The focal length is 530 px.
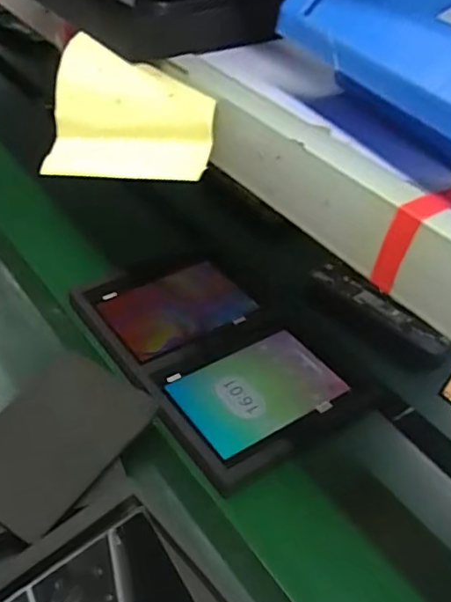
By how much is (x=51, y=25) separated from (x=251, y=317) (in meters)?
0.487

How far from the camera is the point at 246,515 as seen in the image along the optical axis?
0.652 m

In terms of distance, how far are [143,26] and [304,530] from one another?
569 millimetres

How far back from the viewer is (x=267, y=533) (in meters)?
0.647

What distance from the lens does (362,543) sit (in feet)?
2.184

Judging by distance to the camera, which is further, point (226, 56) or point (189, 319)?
point (189, 319)

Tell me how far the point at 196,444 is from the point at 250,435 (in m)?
0.080

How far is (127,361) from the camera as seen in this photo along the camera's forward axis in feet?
2.567

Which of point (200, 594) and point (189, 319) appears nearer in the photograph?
point (200, 594)

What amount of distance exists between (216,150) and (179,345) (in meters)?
0.460

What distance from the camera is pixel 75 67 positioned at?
0.438 m

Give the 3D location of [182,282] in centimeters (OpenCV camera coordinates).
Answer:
(-7.8, -2.7, 95.7)

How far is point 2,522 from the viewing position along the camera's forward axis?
21.71 inches

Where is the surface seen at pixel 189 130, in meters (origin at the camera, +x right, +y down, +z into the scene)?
(-0.028, -0.117, 0.405)

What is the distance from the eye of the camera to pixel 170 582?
0.554m

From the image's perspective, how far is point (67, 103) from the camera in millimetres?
427

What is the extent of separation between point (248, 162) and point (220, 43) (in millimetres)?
134

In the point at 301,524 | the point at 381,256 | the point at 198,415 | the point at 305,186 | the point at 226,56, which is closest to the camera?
the point at 381,256

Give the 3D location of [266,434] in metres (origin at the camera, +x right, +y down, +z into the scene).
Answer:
(0.057, 0.186, 0.732)

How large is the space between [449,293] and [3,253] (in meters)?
0.822

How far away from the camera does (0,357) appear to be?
2.553ft

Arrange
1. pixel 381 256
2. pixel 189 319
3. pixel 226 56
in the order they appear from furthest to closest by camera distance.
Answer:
pixel 189 319, pixel 226 56, pixel 381 256

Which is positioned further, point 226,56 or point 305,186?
point 226,56
